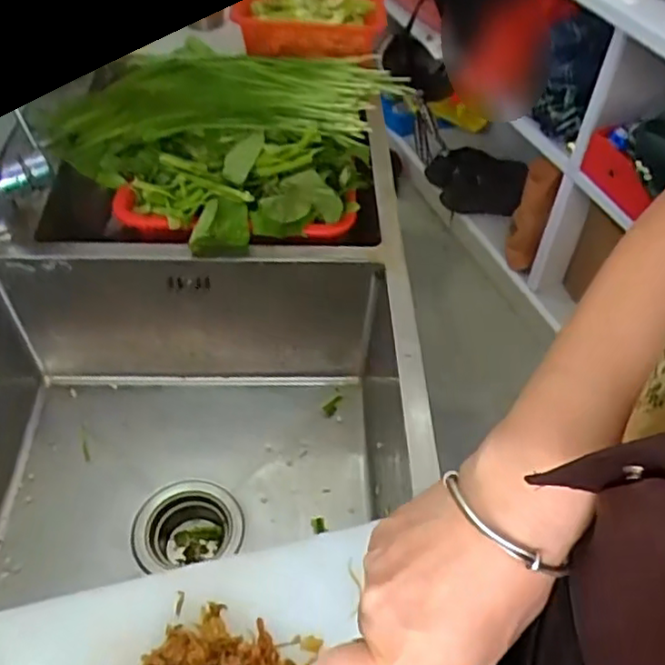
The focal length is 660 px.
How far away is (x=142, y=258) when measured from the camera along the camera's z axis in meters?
0.606

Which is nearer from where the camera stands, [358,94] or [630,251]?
[630,251]

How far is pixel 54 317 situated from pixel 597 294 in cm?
52.7

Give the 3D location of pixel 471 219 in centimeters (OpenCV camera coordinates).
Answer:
(30.1, -24.6, 142.4)

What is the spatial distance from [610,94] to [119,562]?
3.586 feet

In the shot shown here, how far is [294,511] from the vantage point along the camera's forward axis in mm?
654

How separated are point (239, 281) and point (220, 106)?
16.4 centimetres

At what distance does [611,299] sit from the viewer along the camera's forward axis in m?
0.308

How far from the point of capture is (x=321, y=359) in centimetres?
73.3

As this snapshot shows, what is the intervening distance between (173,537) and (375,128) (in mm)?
465

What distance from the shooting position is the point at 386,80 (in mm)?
615

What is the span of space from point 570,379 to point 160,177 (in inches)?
19.93

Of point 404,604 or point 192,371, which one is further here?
point 192,371

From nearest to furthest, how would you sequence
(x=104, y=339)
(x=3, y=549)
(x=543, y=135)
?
(x=3, y=549), (x=104, y=339), (x=543, y=135)

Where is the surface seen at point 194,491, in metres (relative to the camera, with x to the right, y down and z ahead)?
(-0.137, 0.158, 0.654)

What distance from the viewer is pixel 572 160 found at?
1.244 m

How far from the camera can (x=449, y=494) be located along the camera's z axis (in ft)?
0.954

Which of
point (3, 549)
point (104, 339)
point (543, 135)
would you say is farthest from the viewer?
point (543, 135)

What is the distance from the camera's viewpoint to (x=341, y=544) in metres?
0.437

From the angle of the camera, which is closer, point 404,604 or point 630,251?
point 404,604

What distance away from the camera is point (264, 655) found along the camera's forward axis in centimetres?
39.3

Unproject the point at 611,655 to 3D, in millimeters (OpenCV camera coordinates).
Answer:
(110, 127, 258)

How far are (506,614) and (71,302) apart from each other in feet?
1.697
